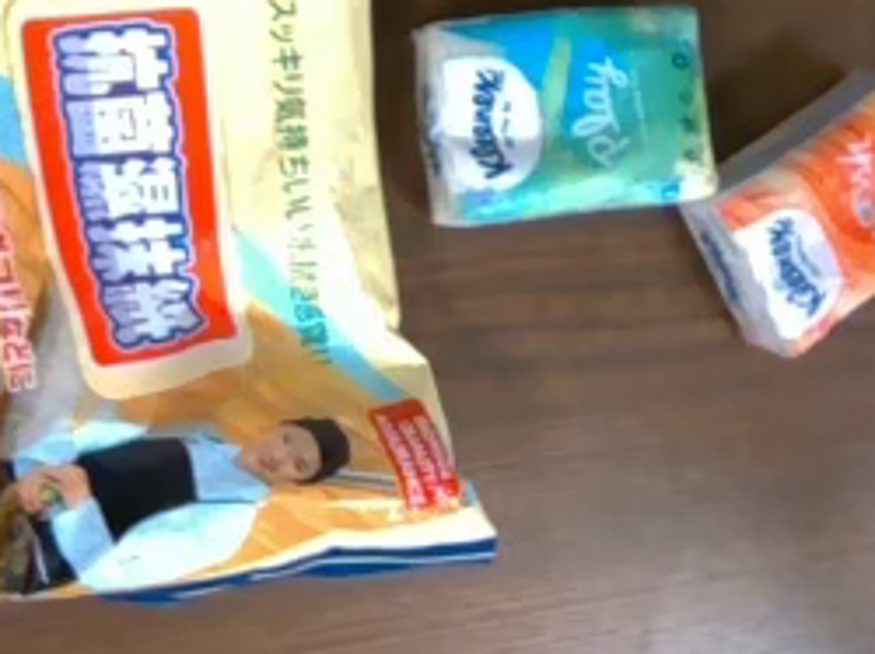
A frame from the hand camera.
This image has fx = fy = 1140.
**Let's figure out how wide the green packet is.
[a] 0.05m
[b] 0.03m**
a

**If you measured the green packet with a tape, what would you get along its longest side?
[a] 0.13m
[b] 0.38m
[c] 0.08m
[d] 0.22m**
c

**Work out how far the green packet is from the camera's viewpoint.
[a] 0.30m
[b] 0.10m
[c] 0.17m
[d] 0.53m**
a

